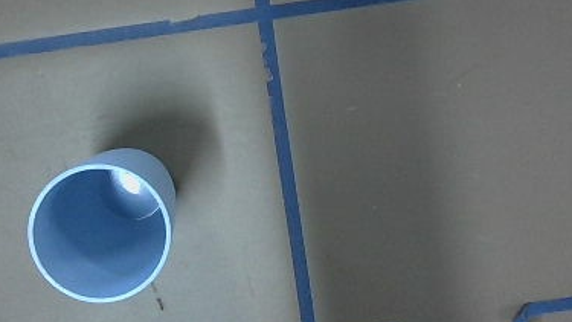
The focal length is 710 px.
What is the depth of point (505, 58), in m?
0.49
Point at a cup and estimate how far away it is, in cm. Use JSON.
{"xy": [99, 226], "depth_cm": 48.3}
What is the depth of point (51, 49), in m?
0.48
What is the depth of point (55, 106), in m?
0.49
